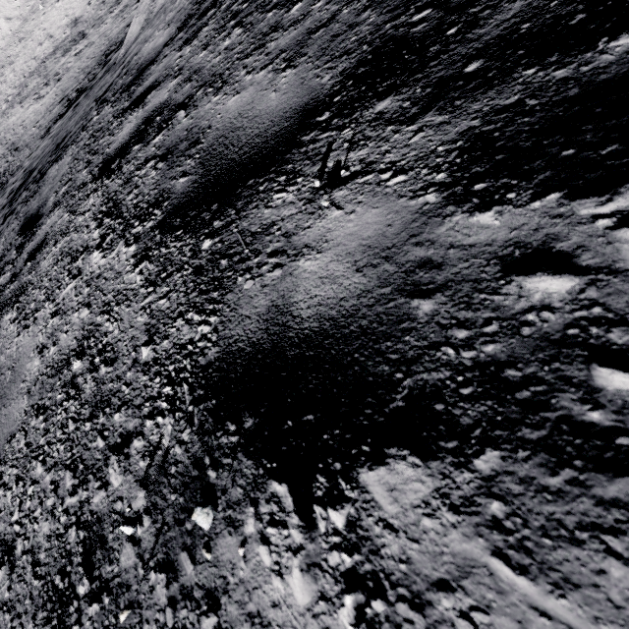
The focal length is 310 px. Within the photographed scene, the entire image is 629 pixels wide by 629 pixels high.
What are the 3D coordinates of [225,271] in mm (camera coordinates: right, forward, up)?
(-338, 1195, 162)

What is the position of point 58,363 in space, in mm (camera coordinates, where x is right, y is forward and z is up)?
(-1420, 1744, -270)

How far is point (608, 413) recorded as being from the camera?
0.44 m

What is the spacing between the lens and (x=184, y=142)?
2074 millimetres

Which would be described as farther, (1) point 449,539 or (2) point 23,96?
(2) point 23,96

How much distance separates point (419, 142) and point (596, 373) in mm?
777

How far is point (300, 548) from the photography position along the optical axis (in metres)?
0.60

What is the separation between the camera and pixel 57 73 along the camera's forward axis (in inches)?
1254

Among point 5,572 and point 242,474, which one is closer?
point 242,474

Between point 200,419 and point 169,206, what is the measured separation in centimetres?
130

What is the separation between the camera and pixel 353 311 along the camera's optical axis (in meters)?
0.81

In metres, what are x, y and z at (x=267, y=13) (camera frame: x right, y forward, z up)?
(-0.34, 2.30, 2.20)

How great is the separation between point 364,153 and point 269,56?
55.1 inches

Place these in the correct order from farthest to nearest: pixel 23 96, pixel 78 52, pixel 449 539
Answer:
pixel 23 96 → pixel 78 52 → pixel 449 539

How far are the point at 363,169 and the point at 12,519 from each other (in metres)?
1.96

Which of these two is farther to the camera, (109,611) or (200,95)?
(200,95)

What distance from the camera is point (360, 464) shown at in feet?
1.98

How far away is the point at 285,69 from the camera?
1702mm

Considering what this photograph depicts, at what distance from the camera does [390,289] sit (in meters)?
0.78

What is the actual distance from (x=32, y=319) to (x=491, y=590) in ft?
10.1

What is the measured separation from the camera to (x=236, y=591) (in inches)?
25.2

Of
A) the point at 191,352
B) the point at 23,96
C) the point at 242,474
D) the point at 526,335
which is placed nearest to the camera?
the point at 526,335

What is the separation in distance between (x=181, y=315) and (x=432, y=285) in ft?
3.10
